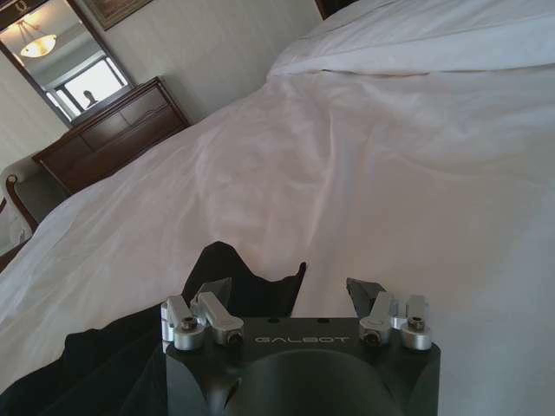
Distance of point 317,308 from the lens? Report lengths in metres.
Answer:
Point 317,308 sits about 0.261 m away.
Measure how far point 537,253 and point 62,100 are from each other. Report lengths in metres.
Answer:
My estimate is 3.468 m.
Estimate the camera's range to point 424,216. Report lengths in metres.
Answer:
Maybe 0.276 m.
